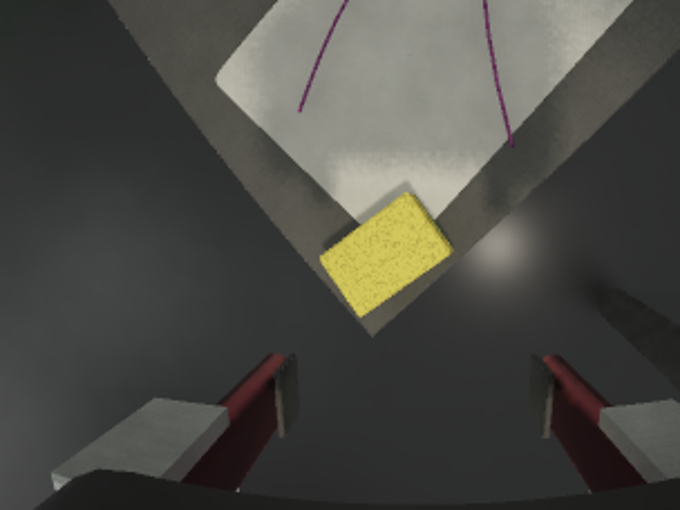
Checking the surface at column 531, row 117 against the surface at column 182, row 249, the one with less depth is the surface at column 531, row 117.
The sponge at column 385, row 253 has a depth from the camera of 0.37 meters.
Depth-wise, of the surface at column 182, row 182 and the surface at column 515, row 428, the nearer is the surface at column 515, row 428.
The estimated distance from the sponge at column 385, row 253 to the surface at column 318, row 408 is 1.12 meters.
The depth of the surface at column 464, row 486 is 1.26 meters.
